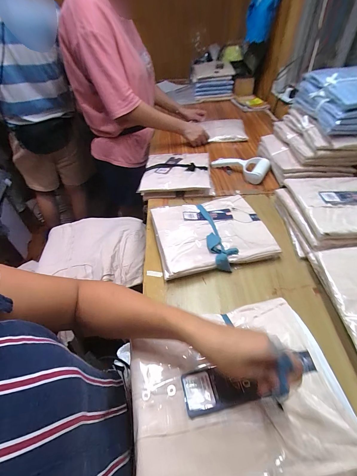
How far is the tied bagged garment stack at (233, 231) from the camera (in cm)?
54.9
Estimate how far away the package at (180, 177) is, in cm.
75.1
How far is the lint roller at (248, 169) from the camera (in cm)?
79.4
